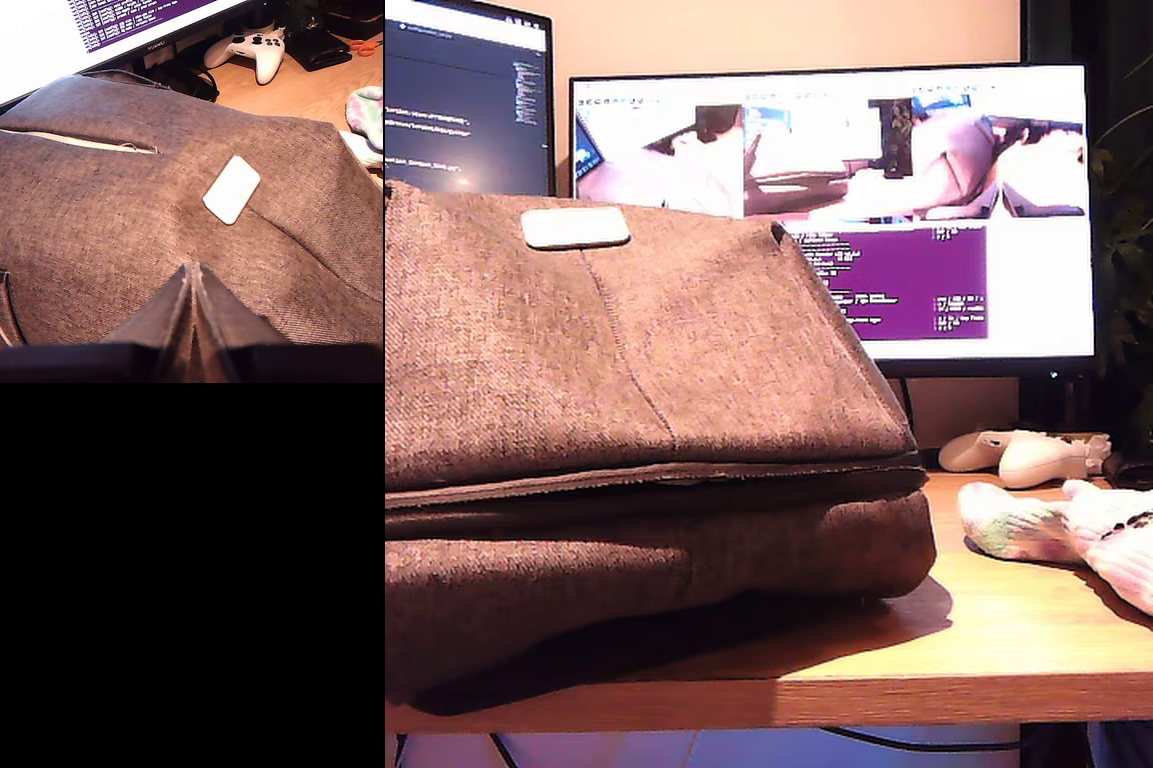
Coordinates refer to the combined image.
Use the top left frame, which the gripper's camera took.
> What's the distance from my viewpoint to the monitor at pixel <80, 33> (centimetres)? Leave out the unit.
51.5
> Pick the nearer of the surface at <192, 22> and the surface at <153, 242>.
surface at <153, 242>
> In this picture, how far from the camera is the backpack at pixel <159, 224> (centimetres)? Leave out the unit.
22.2
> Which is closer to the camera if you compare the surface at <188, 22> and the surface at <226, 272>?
surface at <226, 272>
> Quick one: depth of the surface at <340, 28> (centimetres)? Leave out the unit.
73.4
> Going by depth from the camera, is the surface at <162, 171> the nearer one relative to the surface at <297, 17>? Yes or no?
Yes.
